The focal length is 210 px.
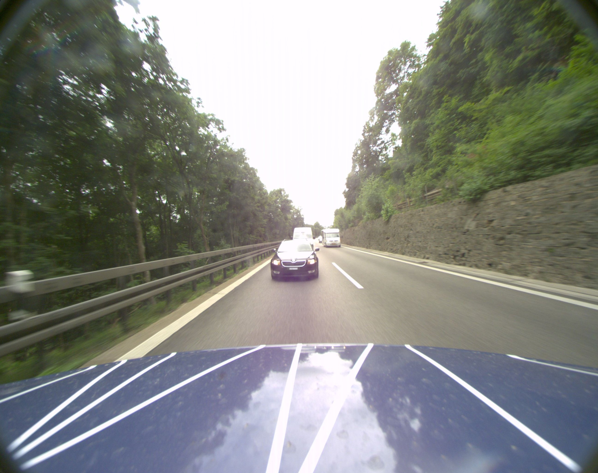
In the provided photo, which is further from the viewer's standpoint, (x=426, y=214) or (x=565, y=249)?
(x=426, y=214)

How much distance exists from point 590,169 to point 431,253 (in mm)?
6163

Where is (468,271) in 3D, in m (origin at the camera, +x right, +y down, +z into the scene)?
(6.74, 1.29, 8.39)

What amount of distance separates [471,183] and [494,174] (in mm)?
755

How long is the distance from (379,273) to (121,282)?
329 inches

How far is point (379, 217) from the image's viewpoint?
2144 centimetres

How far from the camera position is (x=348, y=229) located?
3612cm

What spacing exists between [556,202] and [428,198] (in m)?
7.28

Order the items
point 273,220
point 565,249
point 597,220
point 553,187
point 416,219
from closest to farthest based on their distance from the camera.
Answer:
point 597,220, point 565,249, point 553,187, point 416,219, point 273,220

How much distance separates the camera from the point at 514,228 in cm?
696

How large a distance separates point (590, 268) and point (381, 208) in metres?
16.5

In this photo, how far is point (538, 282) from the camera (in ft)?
19.5

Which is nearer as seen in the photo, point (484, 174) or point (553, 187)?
point (553, 187)

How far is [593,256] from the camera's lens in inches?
194

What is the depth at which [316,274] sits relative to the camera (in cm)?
906

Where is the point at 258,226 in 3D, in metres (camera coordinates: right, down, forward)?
(-6.61, -1.93, 33.77)

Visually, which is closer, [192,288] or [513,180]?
[192,288]

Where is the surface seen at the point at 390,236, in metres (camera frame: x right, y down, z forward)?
(7.22, -0.19, 16.84)

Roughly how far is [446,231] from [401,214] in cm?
634

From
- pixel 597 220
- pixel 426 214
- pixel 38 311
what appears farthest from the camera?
pixel 426 214

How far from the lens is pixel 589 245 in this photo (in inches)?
199

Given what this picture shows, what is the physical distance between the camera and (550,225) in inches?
235

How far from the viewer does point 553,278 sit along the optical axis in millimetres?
5619
